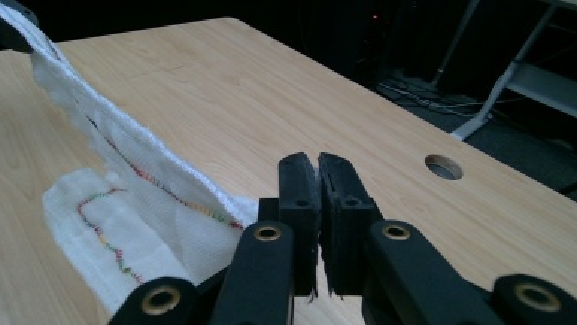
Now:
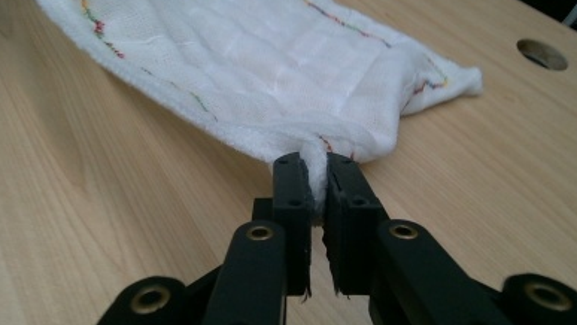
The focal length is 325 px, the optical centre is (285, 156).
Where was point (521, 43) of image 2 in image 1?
[428, 158]
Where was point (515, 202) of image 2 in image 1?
hidden
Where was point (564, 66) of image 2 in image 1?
[460, 174]
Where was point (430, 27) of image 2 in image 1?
[358, 152]
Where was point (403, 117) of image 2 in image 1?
hidden
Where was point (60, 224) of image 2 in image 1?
out of view
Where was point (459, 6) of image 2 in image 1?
[381, 131]
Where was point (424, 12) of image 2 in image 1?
[354, 139]
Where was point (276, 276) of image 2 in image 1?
on the gripper
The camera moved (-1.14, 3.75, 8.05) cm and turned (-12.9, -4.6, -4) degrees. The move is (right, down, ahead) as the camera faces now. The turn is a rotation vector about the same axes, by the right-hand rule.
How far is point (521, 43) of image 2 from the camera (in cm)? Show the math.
Same point in image 1: (428, 158)
Lens distortion: small
Without the rotation = (428, 158) rotated by (12.9, 4.6, 4) degrees = (466, 94)
Disparity in x = 466 - 521 = -55 px
Pixels from centre = 466 - 285 = 181 px
Depth = (focal length · move right - pixels from centre · move ahead) / disparity = (325 · (-1.14) - 181 · 8.05) / (-55) = (-370.5 - 1457.05) / (-55) = -1827.55 / (-55) = 33.2 cm
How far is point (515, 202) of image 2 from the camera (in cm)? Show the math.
Same point in image 1: hidden, so can't triangulate
Depth by eye ≈ 20.4 cm
